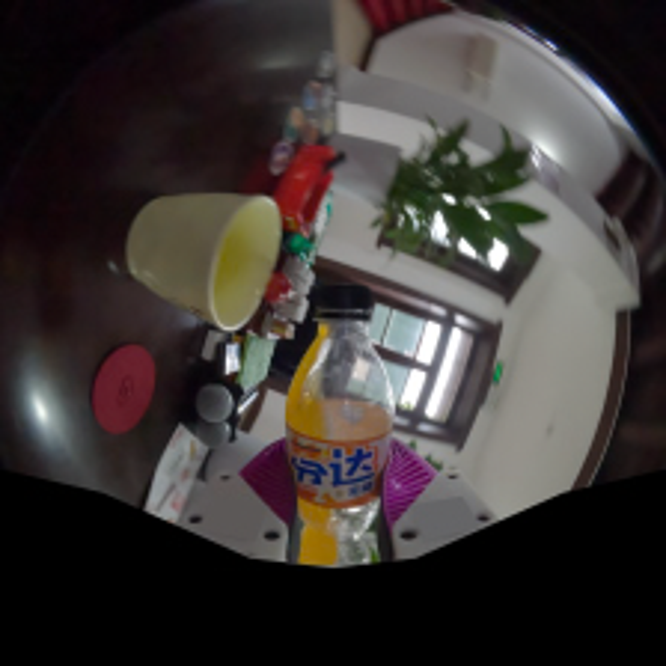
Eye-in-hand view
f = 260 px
distance camera to the orange soda bottle at <340, 432>: 0.3 feet
the point at <489, 444> distance from viewpoint: 10.4 feet
the point at <489, 355> vs the point at <530, 444> depth delta: 4.4 feet
the point at <503, 266> depth: 11.1 feet
the point at <263, 495> or the point at <450, 408> farther away: the point at <450, 408>
range to the point at <527, 340>: 10.0 feet
